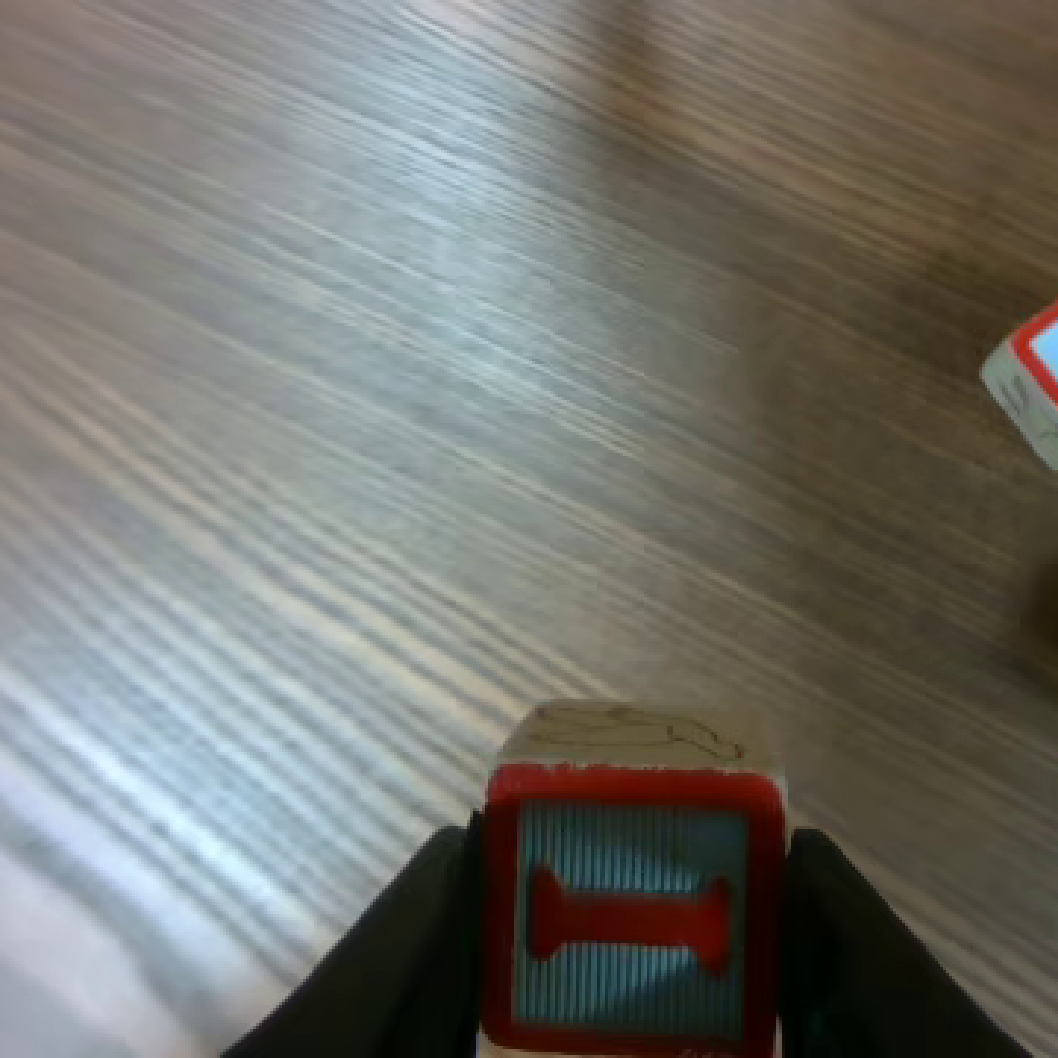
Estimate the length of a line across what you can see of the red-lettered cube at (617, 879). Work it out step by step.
True span ~ 2.6 cm
Edge pixels: (490, 875), (777, 884)
Span in pixels = sqrt((777 - 490)**2 + (884 - 875)**2) = 287 px
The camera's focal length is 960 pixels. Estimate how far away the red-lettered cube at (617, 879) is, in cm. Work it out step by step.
Distance = focal length * true span / span in pixels = 960 * 2.6 / 287 = 8.7 cm
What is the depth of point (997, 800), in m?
0.214
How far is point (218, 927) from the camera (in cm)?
24.4
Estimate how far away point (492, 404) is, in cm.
23.7
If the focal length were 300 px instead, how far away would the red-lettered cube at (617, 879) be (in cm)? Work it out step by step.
Distance = focal length * true span / span in pixels = 300 * 2.6 / 287 = 2.7 cm
